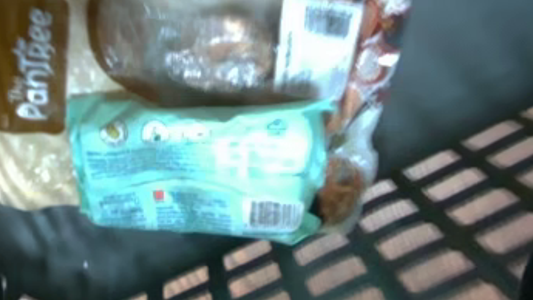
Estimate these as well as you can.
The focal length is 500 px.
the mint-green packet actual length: 4.8 in
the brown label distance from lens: 9.6 in
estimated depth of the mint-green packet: 9.6 in
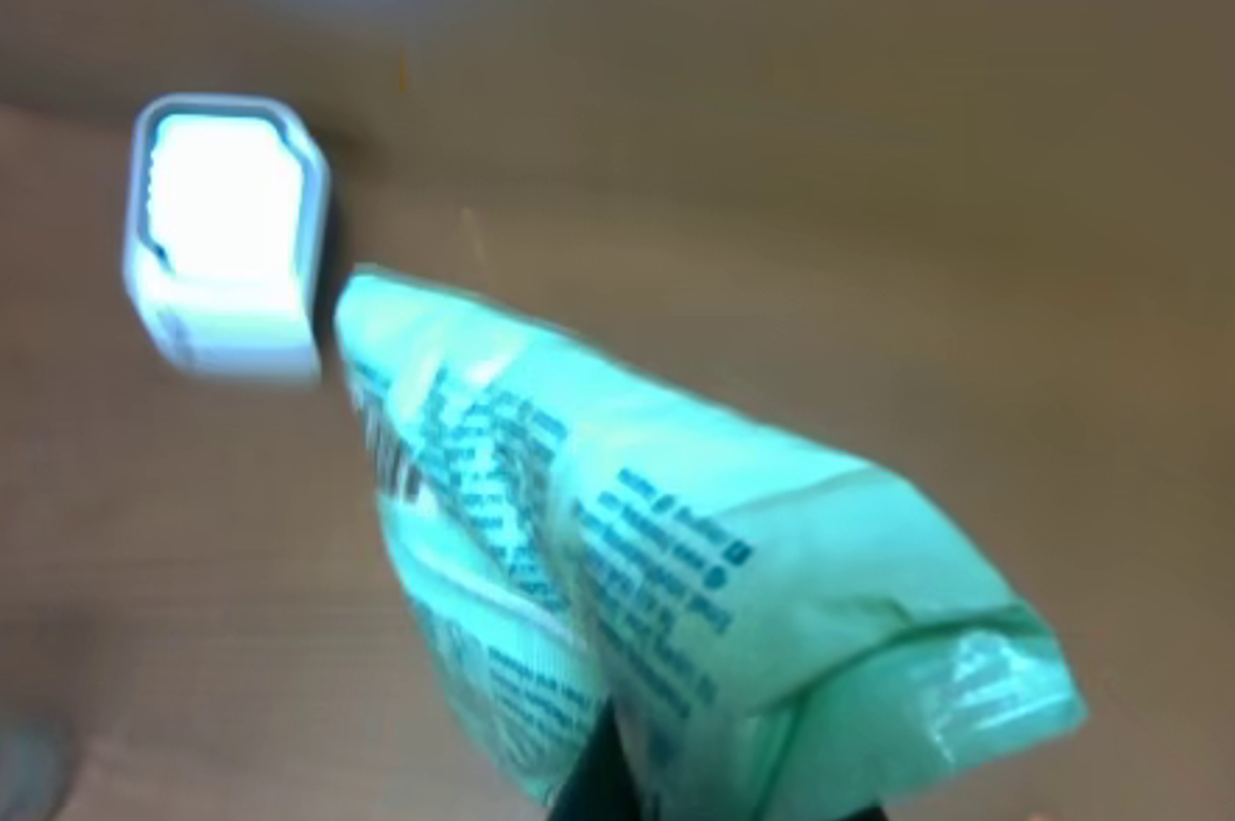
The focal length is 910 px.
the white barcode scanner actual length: 6.2 in
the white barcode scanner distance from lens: 19.1 in
